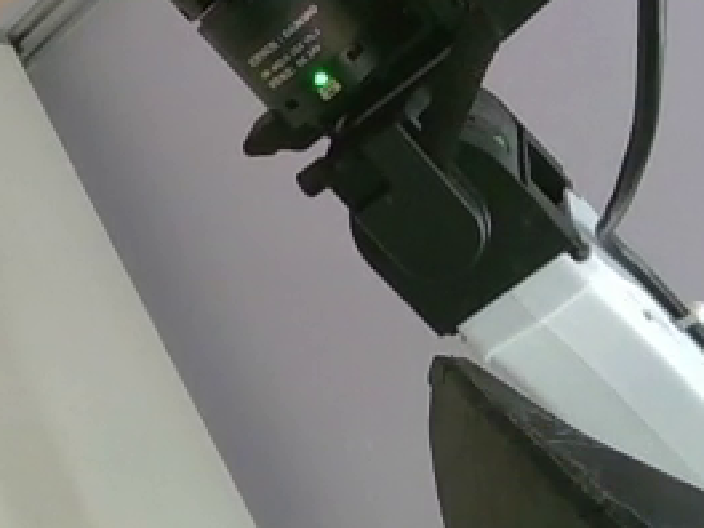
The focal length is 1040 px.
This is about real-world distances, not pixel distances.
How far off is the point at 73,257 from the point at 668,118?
499mm

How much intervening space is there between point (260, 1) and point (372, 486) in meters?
0.666

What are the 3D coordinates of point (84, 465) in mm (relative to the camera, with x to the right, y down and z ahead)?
(-202, 152, 764)

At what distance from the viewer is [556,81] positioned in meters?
0.855

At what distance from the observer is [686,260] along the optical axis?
82.4 cm

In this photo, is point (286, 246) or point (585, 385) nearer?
point (585, 385)

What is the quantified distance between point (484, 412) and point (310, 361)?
2.714 feet

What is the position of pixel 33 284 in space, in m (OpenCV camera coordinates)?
(-0.263, 0.017, 0.830)

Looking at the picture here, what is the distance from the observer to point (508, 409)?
0.124 m

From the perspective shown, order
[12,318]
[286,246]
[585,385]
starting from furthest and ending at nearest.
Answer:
[286,246] → [12,318] → [585,385]

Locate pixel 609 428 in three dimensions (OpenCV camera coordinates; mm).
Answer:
(89, 58, 382)

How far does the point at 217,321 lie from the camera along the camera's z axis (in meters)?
0.982

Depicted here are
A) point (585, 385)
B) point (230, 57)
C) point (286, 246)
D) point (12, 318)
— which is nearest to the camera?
point (230, 57)

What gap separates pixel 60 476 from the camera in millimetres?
735

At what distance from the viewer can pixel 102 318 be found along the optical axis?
884mm

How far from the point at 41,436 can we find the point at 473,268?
0.485m

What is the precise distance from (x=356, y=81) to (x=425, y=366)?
23.30 inches

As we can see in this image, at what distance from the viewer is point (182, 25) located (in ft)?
3.249

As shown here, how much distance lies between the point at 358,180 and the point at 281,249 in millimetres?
617

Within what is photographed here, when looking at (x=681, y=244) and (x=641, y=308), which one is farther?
(x=681, y=244)

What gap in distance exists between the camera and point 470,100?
1.107 ft

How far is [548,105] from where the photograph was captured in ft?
2.813
